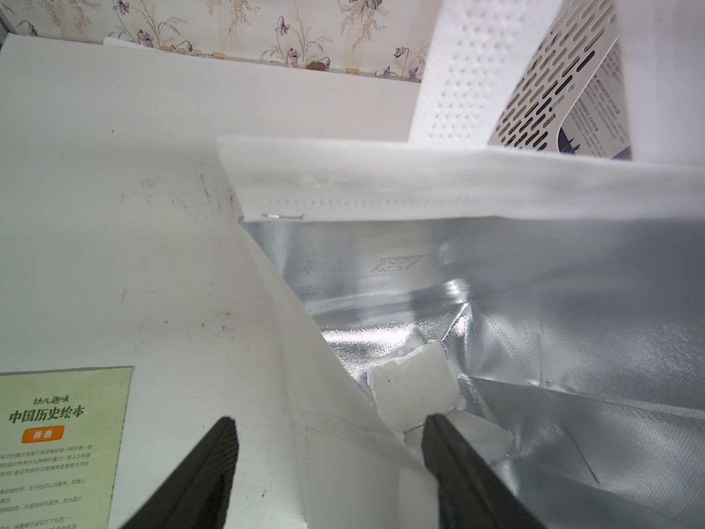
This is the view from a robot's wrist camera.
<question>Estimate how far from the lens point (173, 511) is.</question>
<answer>5.8 centimetres</answer>
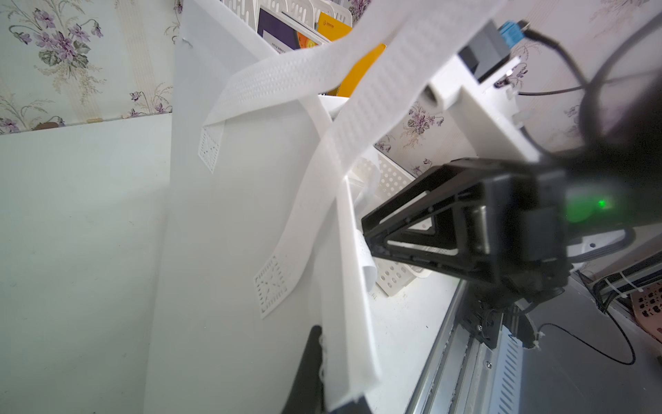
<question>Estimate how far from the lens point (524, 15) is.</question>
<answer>53.8 centimetres</answer>
